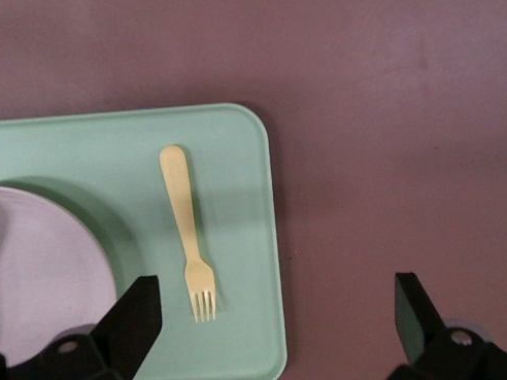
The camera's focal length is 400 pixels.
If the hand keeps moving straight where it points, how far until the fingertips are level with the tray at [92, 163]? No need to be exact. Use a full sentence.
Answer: The remaining forward travel before the fingers are even with the tray at [92, 163] is 183 mm.
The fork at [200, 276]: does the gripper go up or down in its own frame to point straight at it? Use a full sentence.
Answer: In the gripper's frame, the vertical direction toward the fork at [200, 276] is down.
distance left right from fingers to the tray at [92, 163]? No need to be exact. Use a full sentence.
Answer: With respect to the gripper tips, the lateral displacement of the tray at [92, 163] is 171 mm to the left.
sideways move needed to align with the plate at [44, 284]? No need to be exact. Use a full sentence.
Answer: The off-center distance of the plate at [44, 284] from the gripper centerline is 219 mm to the left.
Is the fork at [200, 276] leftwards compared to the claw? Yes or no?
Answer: yes
